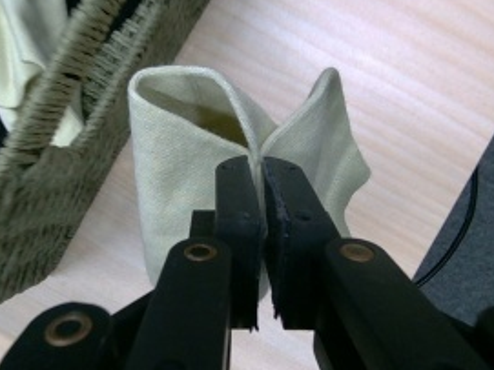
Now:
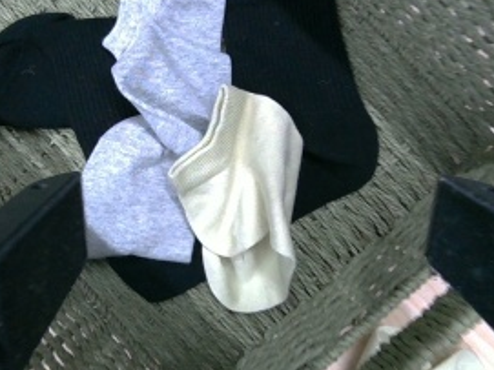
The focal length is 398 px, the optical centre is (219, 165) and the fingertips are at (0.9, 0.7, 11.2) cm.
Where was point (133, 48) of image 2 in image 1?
out of view
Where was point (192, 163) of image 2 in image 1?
out of view
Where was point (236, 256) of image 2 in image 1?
[21, 101]
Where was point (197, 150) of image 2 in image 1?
out of view
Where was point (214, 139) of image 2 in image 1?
out of view
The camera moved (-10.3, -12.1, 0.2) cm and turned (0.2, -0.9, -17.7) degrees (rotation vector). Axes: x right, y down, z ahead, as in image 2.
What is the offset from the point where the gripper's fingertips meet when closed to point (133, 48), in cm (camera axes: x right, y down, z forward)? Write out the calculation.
In image 1: out of view, so can't triangulate
Depth by eye ≈ 22.1 cm
Right of the camera = (x - centre x) * depth / focal length = (133 - 219) * 22.1 / 398 = -4.8 cm
Down from the camera = (y - centre y) * depth / focal length = (48 - 165) * 22.1 / 398 = -6.5 cm
Offset = (right, down, depth) - fingertips = (-4.8, -6.5, 22.1) - (0.9, 0.7, 11.2) = (-5.7, -7.2, 10.9) cm
Between the fingers? no
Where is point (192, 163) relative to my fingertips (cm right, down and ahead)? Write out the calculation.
In image 1: out of view, so can't triangulate
Depth by eye ≈ 21.2 cm
Right of the camera = (x - centre x) * depth / focal length = (192 - 219) * 21.2 / 398 = -1.4 cm
Down from the camera = (y - centre y) * depth / focal length = (163 - 165) * 21.2 / 398 = -0.1 cm
Offset = (right, down, depth) - fingertips = (-1.4, -0.1, 21.2) - (0.9, 0.7, 11.2) = (-2.3, -0.8, 10.0) cm
Between the fingers? no
